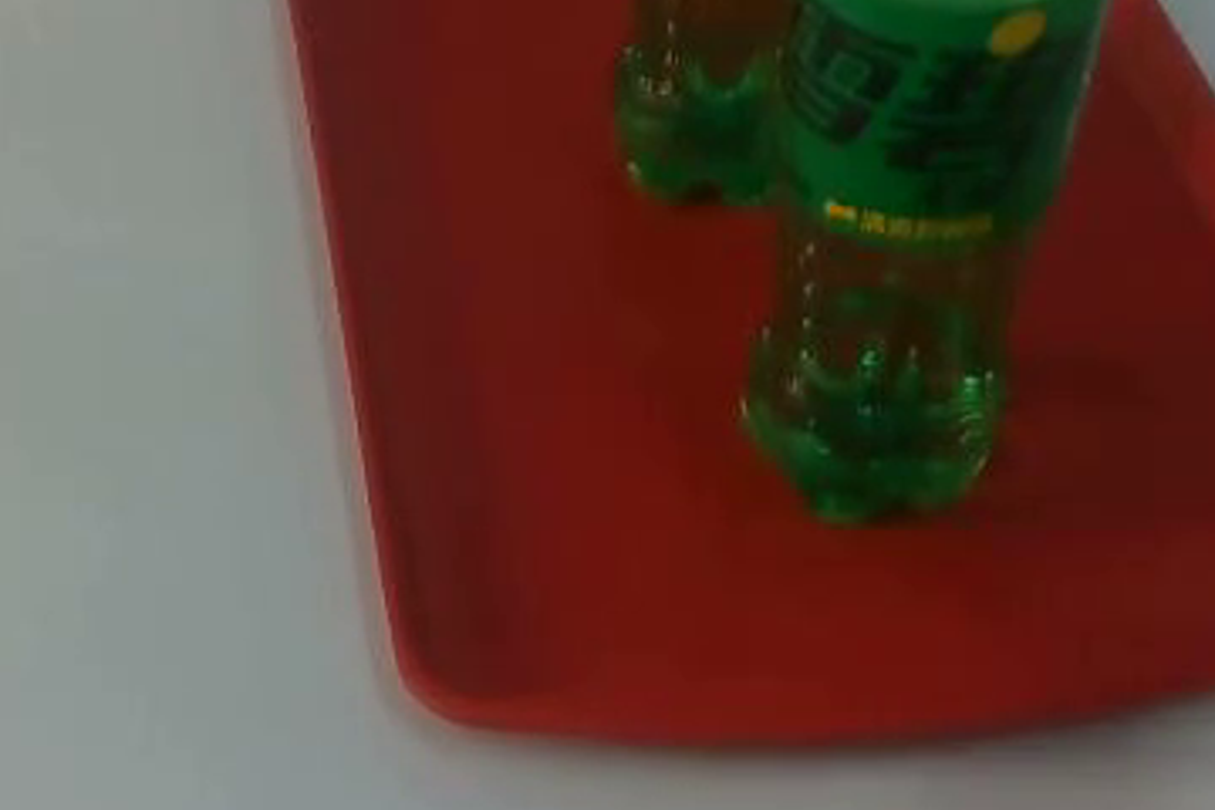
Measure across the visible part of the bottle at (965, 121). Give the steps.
Actual size ≈ 5.9 cm
Edge pixels: (780, 99), (1072, 134)
Size in pixels = √((1072 − 780)² + (134 − 99)²) = 294 px
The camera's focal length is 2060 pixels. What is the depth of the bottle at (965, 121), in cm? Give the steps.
Depth = focal length × actual size ÷ size in pixels = 2060 × 5.9 ÷ 294 = 41.3 cm
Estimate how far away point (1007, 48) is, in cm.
39.5
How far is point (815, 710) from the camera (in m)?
0.463
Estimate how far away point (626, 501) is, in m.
0.516
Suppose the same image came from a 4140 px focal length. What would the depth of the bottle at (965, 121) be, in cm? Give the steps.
Depth = focal length × actual size ÷ size in pixels = 4140 × 5.9 ÷ 294 = 83.1 cm
